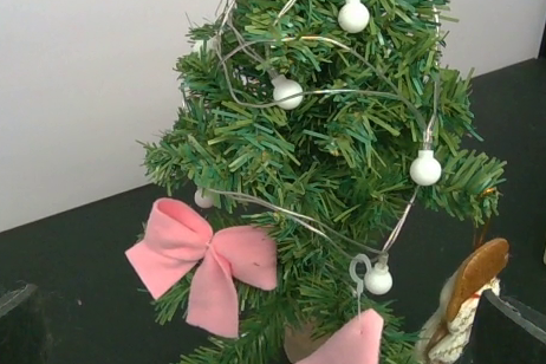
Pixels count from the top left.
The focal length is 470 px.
The horizontal direction the white bead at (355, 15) must move in the image to reach the pink bow is left.
The pink bow is the target; the vertical direction the white bead needs to travel in the image is down.
